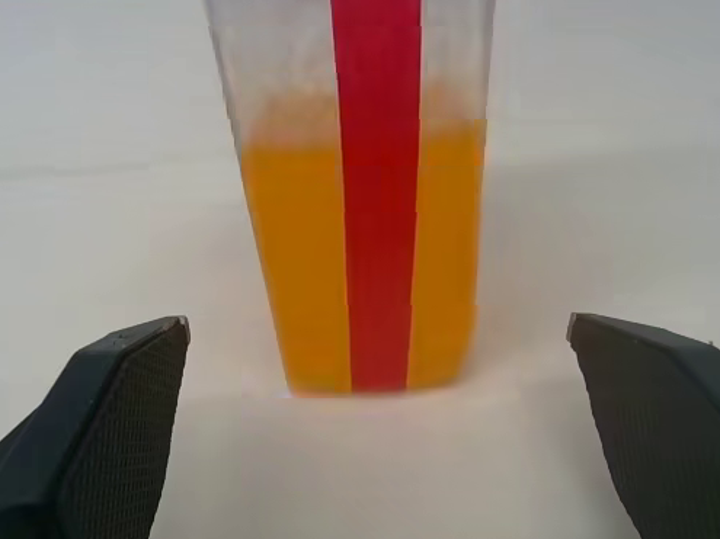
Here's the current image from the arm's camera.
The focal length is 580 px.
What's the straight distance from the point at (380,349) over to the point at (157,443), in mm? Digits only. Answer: 51
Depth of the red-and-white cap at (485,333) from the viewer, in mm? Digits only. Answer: Not in this picture.
